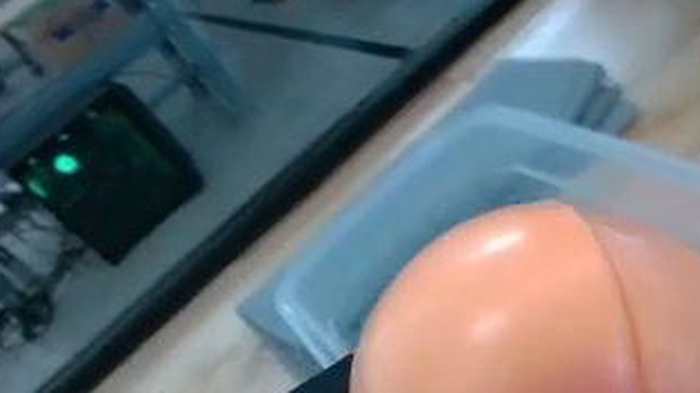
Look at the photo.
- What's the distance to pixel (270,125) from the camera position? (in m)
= 3.27
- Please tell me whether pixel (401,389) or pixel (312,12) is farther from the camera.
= pixel (312,12)
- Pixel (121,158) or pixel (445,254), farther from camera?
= pixel (121,158)
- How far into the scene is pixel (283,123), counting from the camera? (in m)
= 3.20
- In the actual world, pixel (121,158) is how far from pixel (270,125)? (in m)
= 0.62
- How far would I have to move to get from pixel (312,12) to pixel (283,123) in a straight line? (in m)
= 1.10
